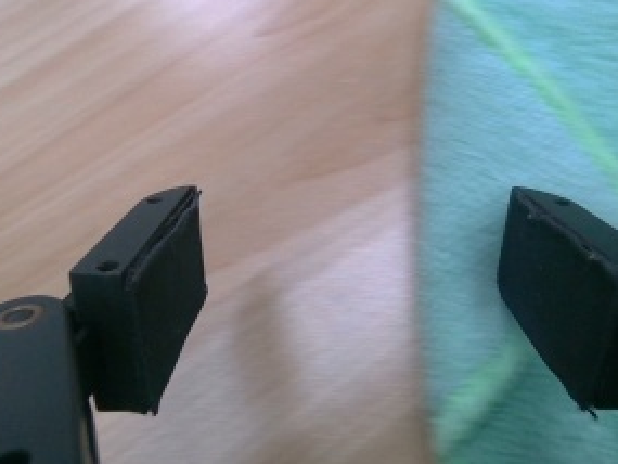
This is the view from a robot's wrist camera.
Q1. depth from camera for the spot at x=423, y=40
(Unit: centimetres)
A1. 15.0 cm

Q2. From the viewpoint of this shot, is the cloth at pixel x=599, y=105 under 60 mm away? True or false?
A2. false

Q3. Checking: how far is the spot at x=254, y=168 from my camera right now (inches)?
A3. 5.6 in

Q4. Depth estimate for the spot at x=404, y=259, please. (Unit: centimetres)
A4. 12.4 cm

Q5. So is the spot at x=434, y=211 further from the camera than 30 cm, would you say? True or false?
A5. false

